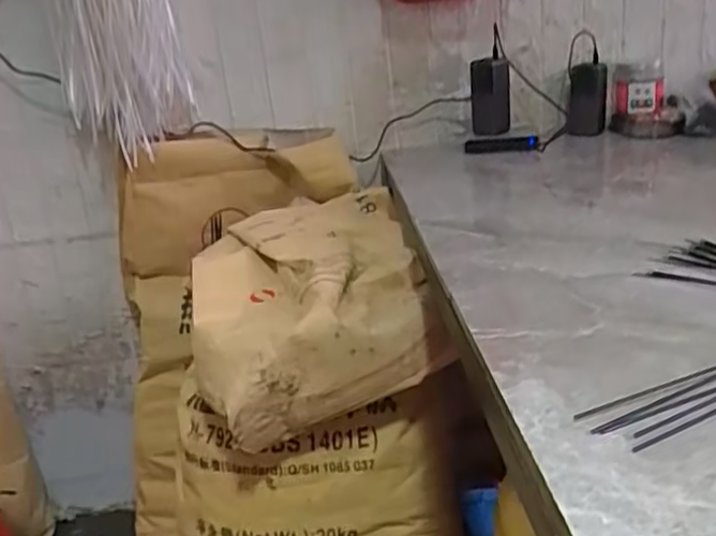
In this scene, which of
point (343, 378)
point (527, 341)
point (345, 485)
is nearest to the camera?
point (527, 341)

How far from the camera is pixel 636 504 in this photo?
1.382 ft

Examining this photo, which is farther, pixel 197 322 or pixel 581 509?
pixel 197 322

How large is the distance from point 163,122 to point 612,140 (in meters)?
0.924

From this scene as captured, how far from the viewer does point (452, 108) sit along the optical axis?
136.5 centimetres

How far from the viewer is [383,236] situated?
115.4 centimetres

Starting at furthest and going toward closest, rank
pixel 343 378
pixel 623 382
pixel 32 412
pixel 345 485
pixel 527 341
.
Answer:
1. pixel 32 412
2. pixel 345 485
3. pixel 343 378
4. pixel 527 341
5. pixel 623 382

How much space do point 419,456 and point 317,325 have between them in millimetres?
320

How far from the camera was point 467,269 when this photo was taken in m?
0.814

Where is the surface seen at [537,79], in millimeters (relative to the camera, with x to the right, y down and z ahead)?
(339, -355, 1336)

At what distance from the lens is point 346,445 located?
1.025 meters

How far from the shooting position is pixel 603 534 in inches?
15.74

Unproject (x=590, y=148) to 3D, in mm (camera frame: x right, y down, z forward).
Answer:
(452, -233, 1381)

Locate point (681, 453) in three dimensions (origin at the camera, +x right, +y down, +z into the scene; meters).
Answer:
(0.210, 0.121, 0.460)

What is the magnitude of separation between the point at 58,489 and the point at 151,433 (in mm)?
591

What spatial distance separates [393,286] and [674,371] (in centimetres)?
50.4

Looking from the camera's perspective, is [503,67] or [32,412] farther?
[32,412]

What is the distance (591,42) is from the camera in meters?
1.297

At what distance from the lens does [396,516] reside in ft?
3.507

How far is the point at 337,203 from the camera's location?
1374 mm

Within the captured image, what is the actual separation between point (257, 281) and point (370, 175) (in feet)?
1.431

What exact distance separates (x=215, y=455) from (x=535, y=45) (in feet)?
3.015

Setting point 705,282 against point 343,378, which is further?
point 343,378
